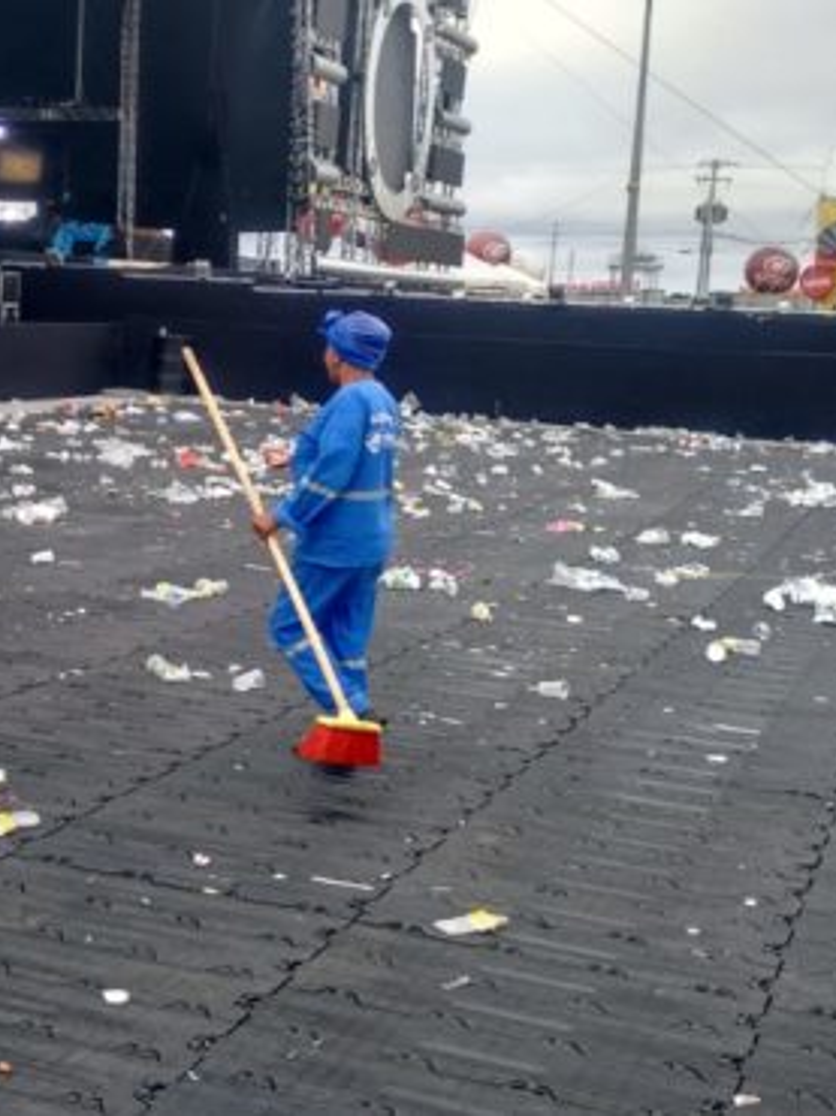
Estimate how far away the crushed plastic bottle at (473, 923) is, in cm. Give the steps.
Endpoints: (429, 928), (508, 918)
Physical span ≈ 25.1 cm
Span in the image = √((508 - 429)² + (928 - 918)²) = 80 px
Focal length ≈ 1660 px
Depth = focal length · physical span / span in the image = 1660 · 25.1 / 80 = 520.8 cm
